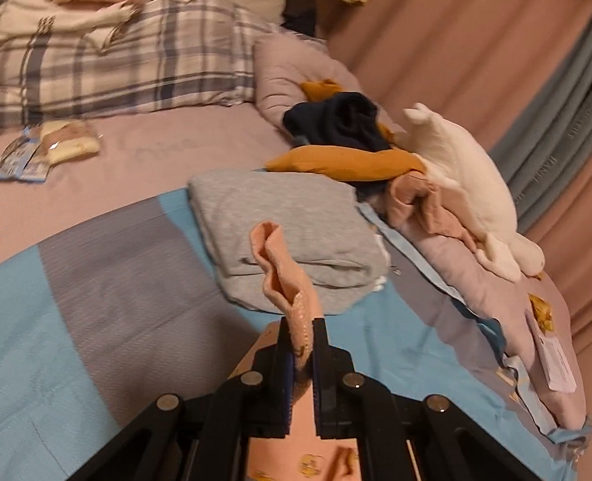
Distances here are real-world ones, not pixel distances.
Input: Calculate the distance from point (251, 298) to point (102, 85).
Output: Approximately 46.8 centimeters.
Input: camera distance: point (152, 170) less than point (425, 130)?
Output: Yes.
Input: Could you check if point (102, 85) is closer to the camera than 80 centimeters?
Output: Yes.
